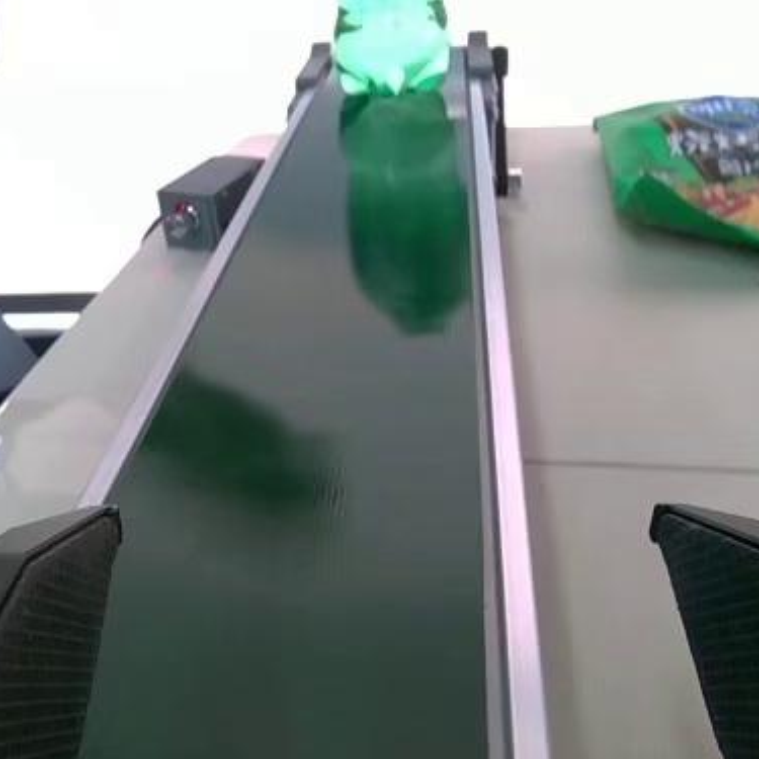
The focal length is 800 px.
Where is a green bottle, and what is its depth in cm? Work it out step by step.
Position in the image: (391, 41)
Opposite edges: (336, 31), (443, 28)
Apparent span = √((443 - 336)² + (31 - 28)²) = 107 px
Actual span ≈ 5.8 cm
Distance = focal length · actual span / apparent span = 800 · 5.8 / 107 = 43.4 cm
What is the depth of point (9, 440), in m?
0.332
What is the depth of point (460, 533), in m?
0.156
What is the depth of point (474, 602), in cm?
14.2
